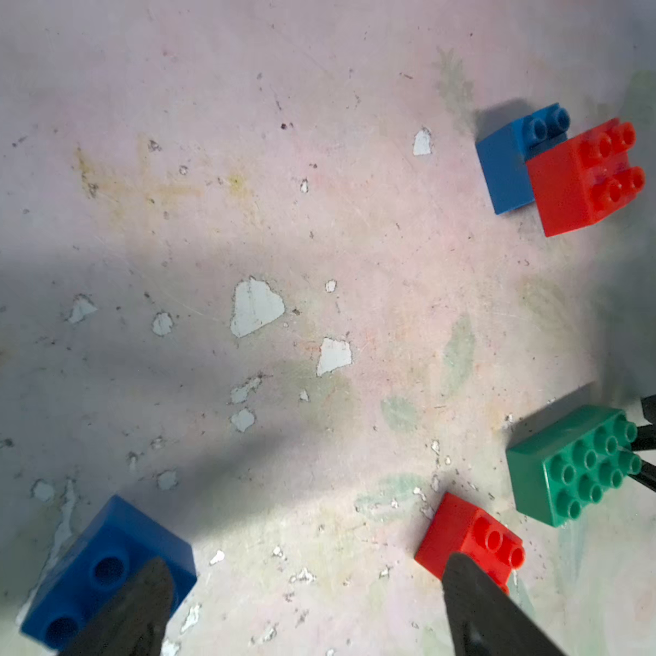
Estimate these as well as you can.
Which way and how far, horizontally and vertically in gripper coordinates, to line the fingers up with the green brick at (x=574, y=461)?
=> 12.2 cm to the right / 2.9 cm down
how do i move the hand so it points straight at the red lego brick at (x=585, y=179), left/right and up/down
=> 10.5 cm to the right / 8.0 cm up
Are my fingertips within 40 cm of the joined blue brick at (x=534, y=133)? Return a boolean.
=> true
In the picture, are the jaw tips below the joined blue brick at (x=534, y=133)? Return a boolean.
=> true
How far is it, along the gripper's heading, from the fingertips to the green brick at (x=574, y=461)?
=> 6.5 cm
